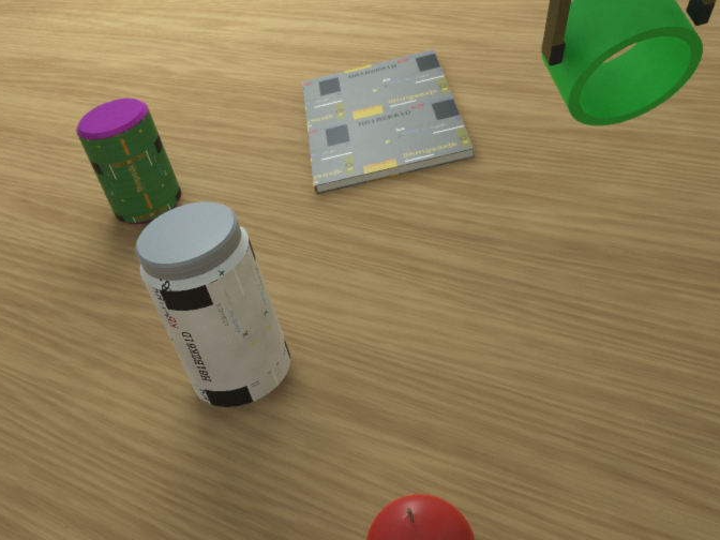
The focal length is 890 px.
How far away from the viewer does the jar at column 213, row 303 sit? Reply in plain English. The estimated depth of the jar at column 213, row 303 from the camera is 0.608 metres.
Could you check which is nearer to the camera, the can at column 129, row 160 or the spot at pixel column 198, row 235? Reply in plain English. The can at column 129, row 160 and the spot at pixel column 198, row 235 differ in depth, and the closer of them is the spot at pixel column 198, row 235.
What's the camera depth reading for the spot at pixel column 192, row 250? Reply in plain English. From where the picture was taken, the spot at pixel column 192, row 250 is about 0.596 metres away.
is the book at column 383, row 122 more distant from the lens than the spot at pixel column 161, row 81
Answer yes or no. no
